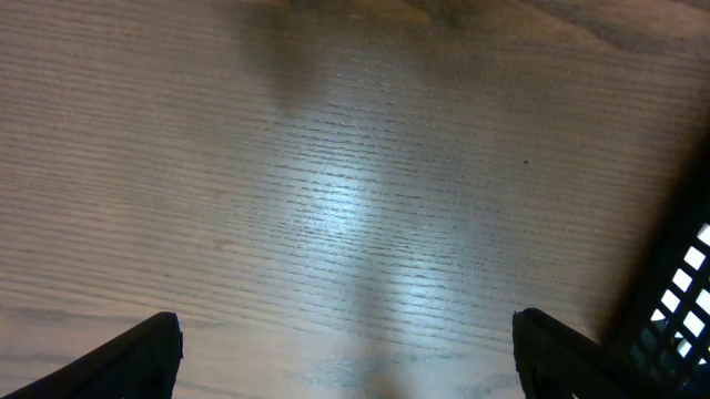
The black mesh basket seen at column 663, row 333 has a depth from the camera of 186 mm.
